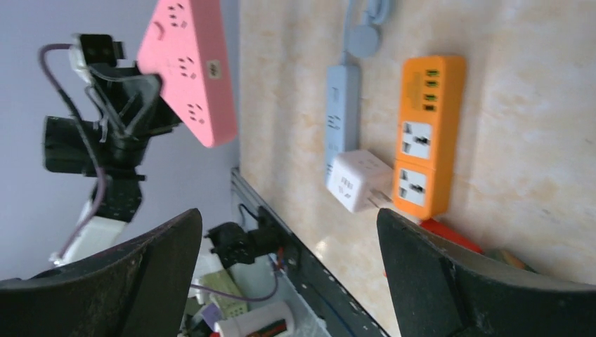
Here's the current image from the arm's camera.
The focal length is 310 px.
1. Counting pixel rows from the top of the image, which of the pink power strip located at x=183, y=52 or the blue power strip located at x=342, y=109 has the lower row index?
the pink power strip
2. Does a band rising from the image's bottom edge touch the blue power strip located at x=342, y=109 before it touches the pink power strip located at x=183, y=52?
yes
3. Claim one: the blue power strip located at x=342, y=109 sits left of the adapter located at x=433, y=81. Claim two: the blue power strip located at x=342, y=109 sits right of the adapter. Which claim is true, the first claim or the second claim?
the first claim
4. If an ultrasonic sensor beside the lens pinged both, which echo would return last: the pink power strip located at x=183, y=52 or the blue power strip located at x=342, y=109?
the blue power strip
5. Would the adapter mostly fit inside a crop of the image's right half?
yes
6. The arm nudges the pink power strip located at x=183, y=52 directly toward the blue power strip located at x=342, y=109. In which image direction does the pink power strip located at x=183, y=52 move, left or right?
right
